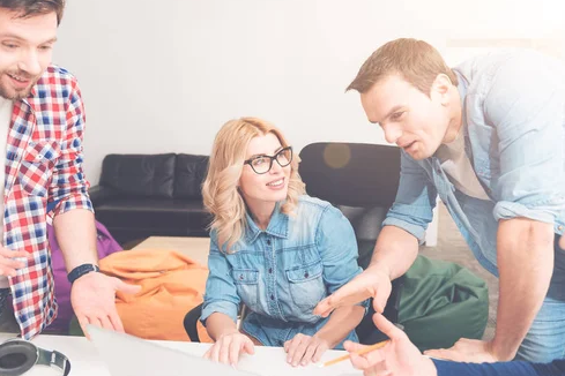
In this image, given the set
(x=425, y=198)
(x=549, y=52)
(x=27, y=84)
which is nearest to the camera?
(x=27, y=84)

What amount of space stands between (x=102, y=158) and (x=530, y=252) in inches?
150

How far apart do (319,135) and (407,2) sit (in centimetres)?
116

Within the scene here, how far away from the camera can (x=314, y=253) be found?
1.46m

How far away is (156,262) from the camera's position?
2061mm

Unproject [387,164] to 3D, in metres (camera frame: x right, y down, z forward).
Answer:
(0.37, -0.08, 1.78)

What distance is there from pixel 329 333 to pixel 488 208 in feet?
1.69

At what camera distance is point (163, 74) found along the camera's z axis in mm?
4043

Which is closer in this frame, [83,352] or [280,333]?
[83,352]

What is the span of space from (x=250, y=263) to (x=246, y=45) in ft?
9.14

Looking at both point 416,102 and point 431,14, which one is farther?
point 431,14

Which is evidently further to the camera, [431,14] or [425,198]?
[431,14]

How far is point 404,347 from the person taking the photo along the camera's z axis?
2.78ft

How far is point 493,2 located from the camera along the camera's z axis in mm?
3729

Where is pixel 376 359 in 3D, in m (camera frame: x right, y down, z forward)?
(0.15, 0.28, 0.84)

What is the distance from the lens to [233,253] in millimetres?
1445

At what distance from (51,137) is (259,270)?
0.66 m

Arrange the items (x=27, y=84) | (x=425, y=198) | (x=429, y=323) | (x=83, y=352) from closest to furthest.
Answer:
(x=83, y=352) → (x=27, y=84) → (x=425, y=198) → (x=429, y=323)

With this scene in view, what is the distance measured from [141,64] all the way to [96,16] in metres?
0.51

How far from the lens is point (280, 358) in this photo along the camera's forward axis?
1.00m

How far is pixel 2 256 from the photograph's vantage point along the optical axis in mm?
1010

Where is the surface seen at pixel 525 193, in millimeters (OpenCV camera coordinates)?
(507, 11, 1064)

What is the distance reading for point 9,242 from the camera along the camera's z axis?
4.14 ft
